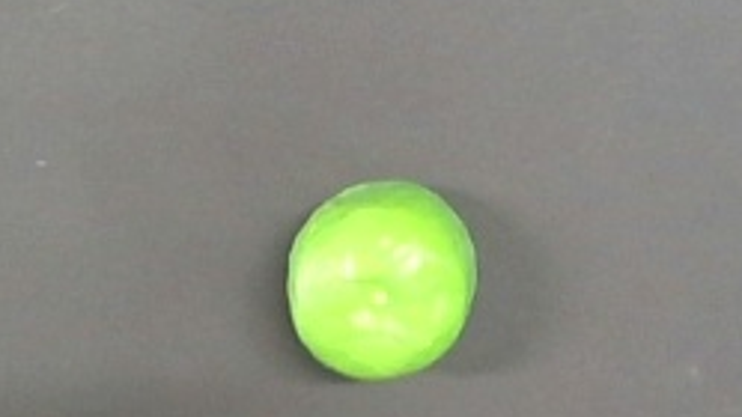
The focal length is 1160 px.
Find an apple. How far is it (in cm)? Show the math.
Pixel: (382, 281)
Endpoints: (382, 183), (382, 379)
Size in the image = 379 − 183 = 196 px
Real size ≈ 7.5 cm
Distance from the camera = focal length × real size / size in the image = 1160 × 7.5 / 196 = 44.4 cm
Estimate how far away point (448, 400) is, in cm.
50.1
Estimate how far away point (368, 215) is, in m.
0.427
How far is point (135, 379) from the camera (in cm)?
50.3
